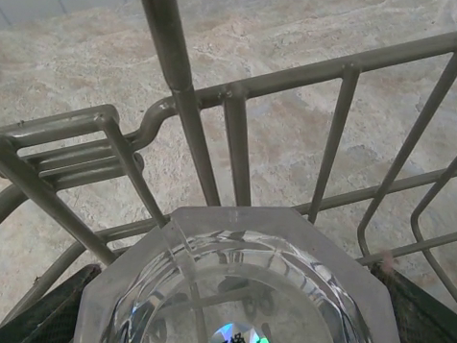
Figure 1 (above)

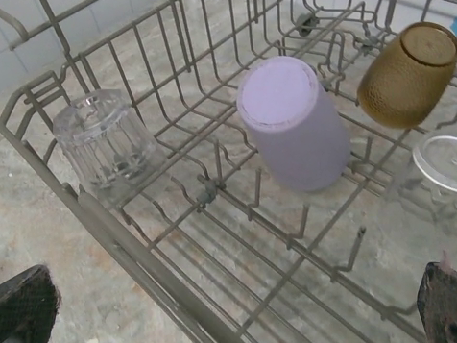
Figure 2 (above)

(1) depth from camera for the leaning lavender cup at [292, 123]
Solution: 25.8 cm.
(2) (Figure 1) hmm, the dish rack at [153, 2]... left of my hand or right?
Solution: Left.
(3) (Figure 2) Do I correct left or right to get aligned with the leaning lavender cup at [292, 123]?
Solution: Right.
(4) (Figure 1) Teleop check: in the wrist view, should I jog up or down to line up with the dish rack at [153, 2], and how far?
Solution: 6.8 cm up.
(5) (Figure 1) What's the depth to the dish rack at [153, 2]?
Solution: 5.4 cm.
